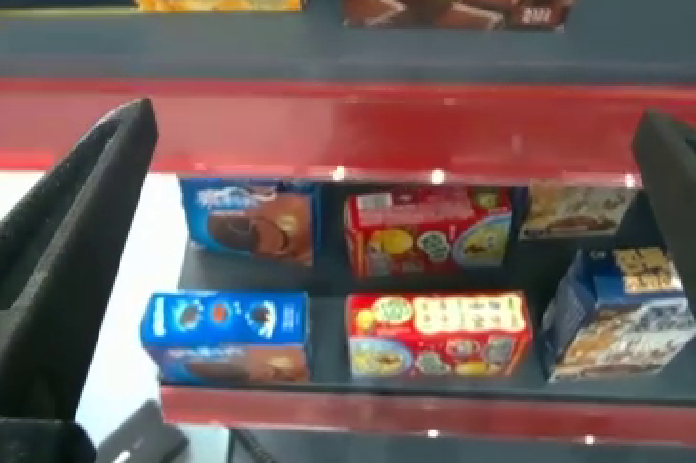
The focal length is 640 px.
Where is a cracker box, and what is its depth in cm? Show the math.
Position in the image: (417, 333)
Opposite edges: (349, 336), (530, 333)
Size in pixels = sqrt((530 - 349)^2 + (336 - 333)^2) = 181 px
Real size: about 14.6 cm
Distance from the camera = focal length * real size / size in pixels = 640 * 14.6 / 181 = 51.6 cm
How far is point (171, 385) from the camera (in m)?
0.569
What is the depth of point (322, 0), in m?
0.252
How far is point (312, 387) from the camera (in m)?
0.559
